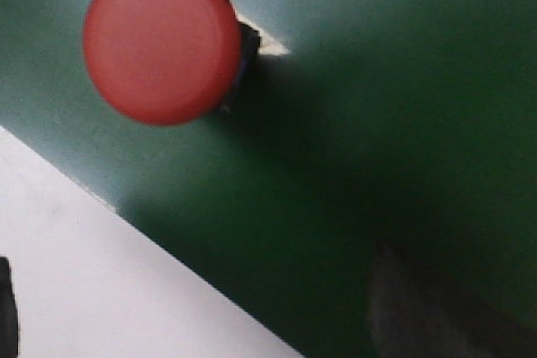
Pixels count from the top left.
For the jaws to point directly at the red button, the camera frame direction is up.
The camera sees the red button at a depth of nine centimetres.
